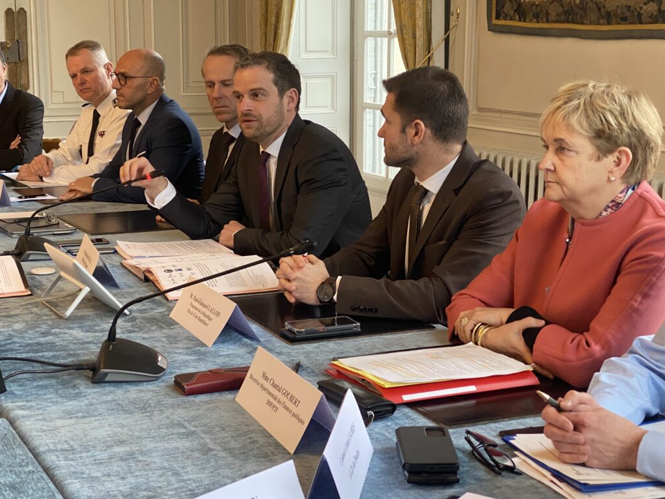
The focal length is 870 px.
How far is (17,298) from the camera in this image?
2183mm

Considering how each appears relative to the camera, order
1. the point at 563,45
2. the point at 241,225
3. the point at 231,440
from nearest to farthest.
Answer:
the point at 231,440 → the point at 241,225 → the point at 563,45

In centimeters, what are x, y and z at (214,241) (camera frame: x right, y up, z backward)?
(-40, 3, -295)

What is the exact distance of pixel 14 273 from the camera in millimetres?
2392

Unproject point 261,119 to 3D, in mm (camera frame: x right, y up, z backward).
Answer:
(-253, 462, -3095)

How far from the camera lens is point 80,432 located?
4.40ft

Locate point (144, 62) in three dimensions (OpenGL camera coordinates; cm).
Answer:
(-91, 90, -418)

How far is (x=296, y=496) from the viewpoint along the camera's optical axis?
3.31 ft

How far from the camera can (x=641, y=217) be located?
5.60 ft

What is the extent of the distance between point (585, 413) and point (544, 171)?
656mm

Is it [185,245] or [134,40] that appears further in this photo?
[134,40]

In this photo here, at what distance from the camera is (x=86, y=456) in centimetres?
125

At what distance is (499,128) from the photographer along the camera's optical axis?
433 cm

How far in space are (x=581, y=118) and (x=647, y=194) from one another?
0.68ft

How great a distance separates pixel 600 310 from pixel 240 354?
71 cm

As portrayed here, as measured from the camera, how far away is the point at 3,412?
144 cm

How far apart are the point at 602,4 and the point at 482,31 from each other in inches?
34.9

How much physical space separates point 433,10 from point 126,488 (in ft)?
12.7

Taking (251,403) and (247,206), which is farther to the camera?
(247,206)

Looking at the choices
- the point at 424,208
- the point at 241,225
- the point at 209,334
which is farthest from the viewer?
the point at 241,225

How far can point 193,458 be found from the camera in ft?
4.11

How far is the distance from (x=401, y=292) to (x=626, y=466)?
0.96m
